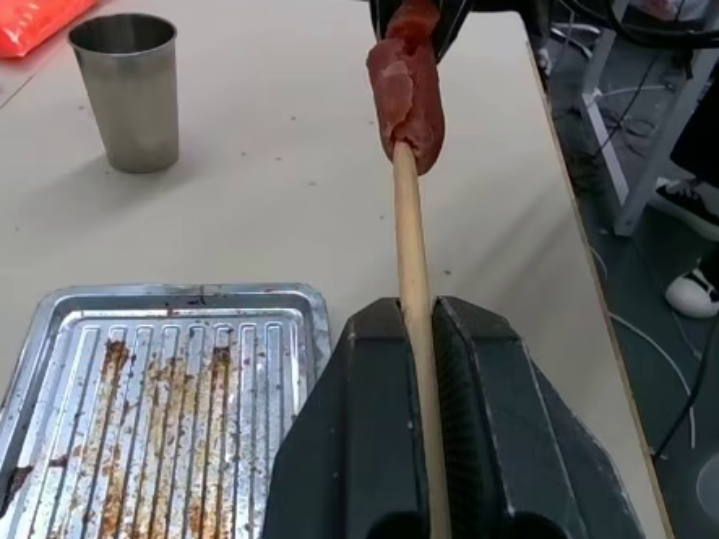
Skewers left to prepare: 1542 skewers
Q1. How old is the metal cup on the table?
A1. I can't tell the cup's age from a photo.

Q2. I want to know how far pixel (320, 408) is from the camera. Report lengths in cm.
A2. 7.1 cm

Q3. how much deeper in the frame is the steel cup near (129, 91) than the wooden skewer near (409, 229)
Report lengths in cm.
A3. 27.3 cm

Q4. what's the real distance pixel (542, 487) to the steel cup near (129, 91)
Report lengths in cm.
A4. 38.1 cm

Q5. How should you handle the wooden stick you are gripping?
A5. Hold it firmly but gently, so it neither slips nor snaps.

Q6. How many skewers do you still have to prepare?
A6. 1542 skewers

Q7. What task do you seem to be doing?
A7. Handling food on a skewer

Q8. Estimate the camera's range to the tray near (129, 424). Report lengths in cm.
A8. 26.5 cm

